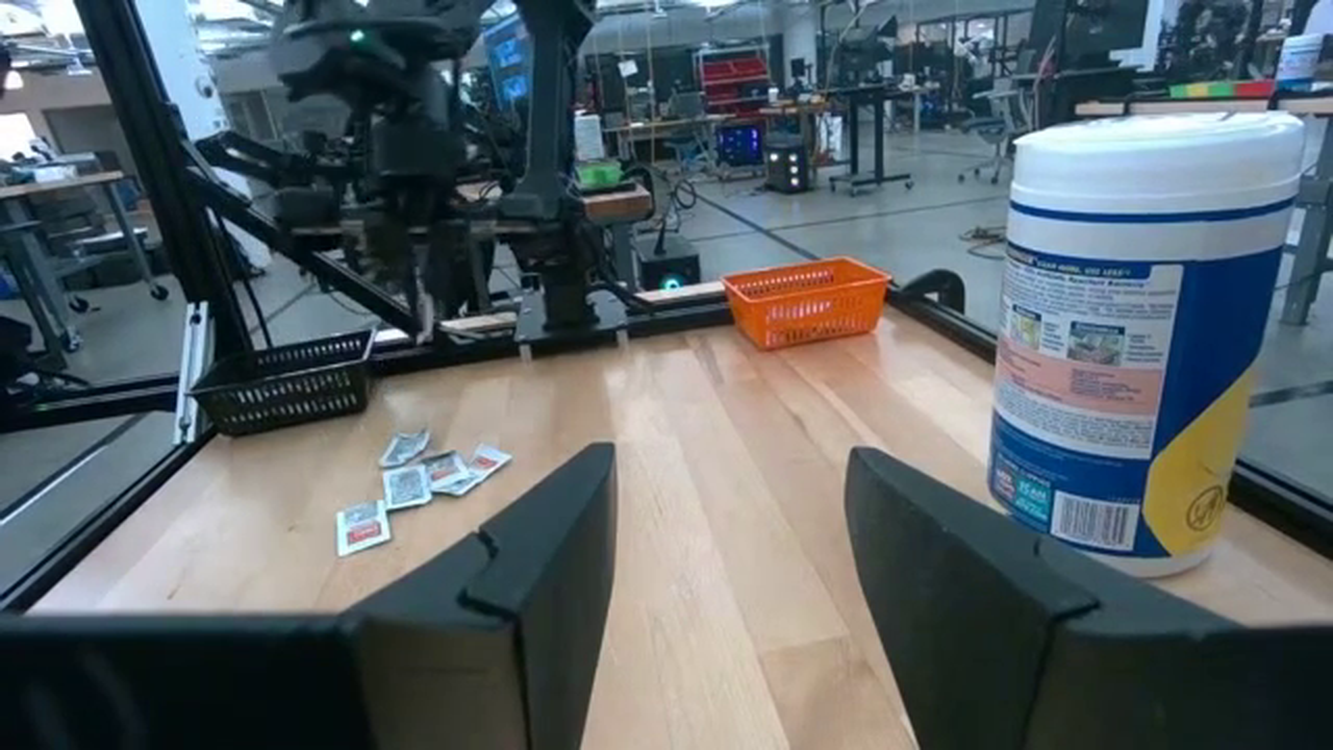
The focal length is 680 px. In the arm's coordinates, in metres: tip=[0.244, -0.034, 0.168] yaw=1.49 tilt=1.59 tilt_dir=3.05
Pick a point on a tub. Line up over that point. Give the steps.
Tub: pixel (1136, 332)
Where the gripper would land: below the image
Offset right in the image ≈ 0.188 m
Offset up in the image ≈ 0.183 m
Image right, in the arm's axes = (cos(yaw), sin(yaw)) = (cos(1.49), sin(1.49)) = (0.081, 0.997)
Image up, in the arm's axes = (-sin(yaw), cos(yaw)) = (-0.997, 0.081)
Move = offset right × image right + offset up × image up = 0.188 × (0.081, 0.997) + 0.183 × (-0.997, 0.081) = (-0.167, 0.202) m
New position = tip + move = (0.244, -0.034) + (-0.167, 0.202) = (0.077, 0.168) m
Distance to move = √((-0.167)² + 0.202²) = 0.262 m
Lined up already (within 0.02 m)? 0.262 ≥ 0.02, so no
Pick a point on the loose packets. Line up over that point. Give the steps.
Loose packets: pixel (423, 478)
Where the gripper would land: below the image
Offset right in the image ≈ -0.208 m
Offset up in the image ≈ 0.355 m
Image right, in the arm's axes = (cos(yaw), sin(yaw)) = (cos(1.49), sin(1.49)) = (0.081, 0.997)
Image up, in the arm's axes = (-sin(yaw), cos(yaw)) = (-0.997, 0.081)
Move = offset right × image right + offset up × image up = -0.208 × (0.081, 0.997) + 0.355 × (-0.997, 0.081) = (-0.371, -0.179) m
New position = tip + move = (0.244, -0.034) + (-0.371, -0.179) = (-0.127, -0.213) m
Distance to move = √((-0.371)² + (-0.179)²) = 0.412 m
Lined up already (within 0.02 m)? 0.412 ≥ 0.02, so no
